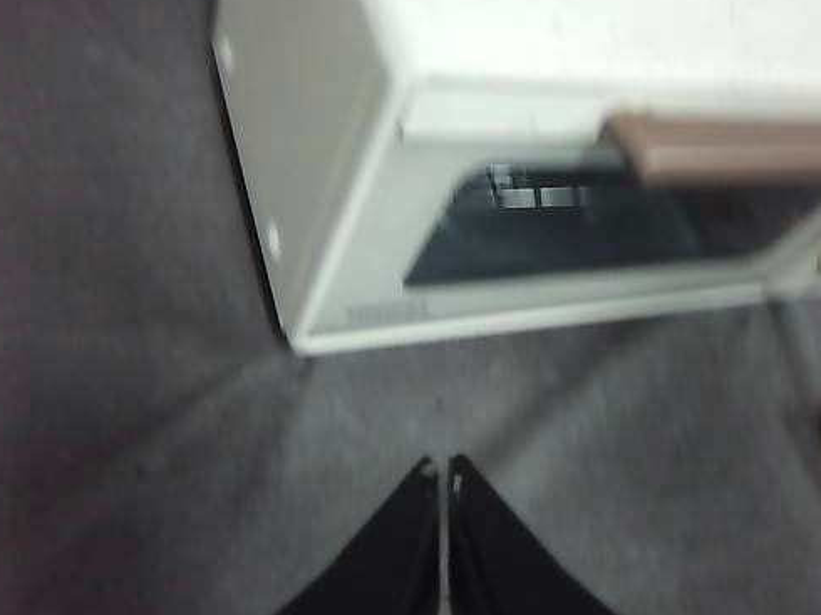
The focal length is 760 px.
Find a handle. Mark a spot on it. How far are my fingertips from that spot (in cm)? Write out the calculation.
Where the fingertips would meet: at (444, 451), depth: about 13.3 cm
Handle: at (669, 149), depth: about 25.3 cm
Forward = object depth - fingertip depth = 25.3 - 13.3 = 12.0 cm
Right of the fingertips: about 7.5 cm
Down from the fingertips: about -7.6 cm
Distance = sqrt(forward^2 + right^2 + down^2) = sqrt(12.0^2 + 7.5^2 + (-7.6)^2) = 16.1 cm
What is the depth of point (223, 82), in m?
0.430
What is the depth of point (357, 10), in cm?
23.6
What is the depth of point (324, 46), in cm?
26.8
